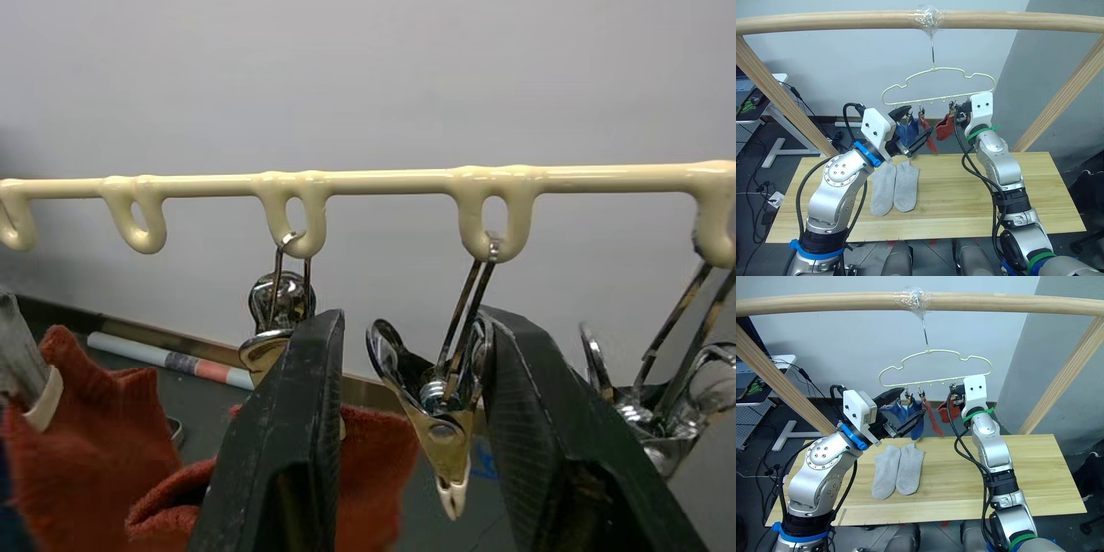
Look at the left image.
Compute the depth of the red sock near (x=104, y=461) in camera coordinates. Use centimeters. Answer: approximately 15.6cm
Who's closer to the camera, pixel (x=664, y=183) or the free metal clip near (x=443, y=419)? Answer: pixel (x=664, y=183)
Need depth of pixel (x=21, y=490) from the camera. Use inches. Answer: approximately 5.1in
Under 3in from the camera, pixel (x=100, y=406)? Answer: nope
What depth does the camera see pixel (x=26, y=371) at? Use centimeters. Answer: approximately 13.8cm
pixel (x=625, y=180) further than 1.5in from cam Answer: yep
